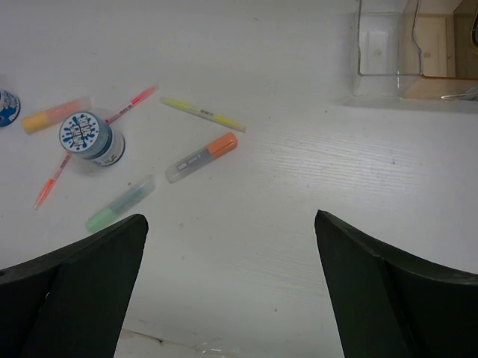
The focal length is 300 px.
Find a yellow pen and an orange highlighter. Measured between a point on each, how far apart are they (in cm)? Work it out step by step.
Yellow pen: pixel (176, 104), depth ≈ 47.6 cm
Orange highlighter: pixel (226, 143), depth ≈ 44.4 cm
Difference in the image plane ≈ 10.6 cm
Depth difference = 47.6 − 44.4 = 3.2 cm
Distance = √(difference in the image plane² + depth difference²) = √(10.6² + 3.2²) = 11.1 cm
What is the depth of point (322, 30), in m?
0.483
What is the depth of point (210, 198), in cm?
44.1
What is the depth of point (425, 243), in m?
0.399
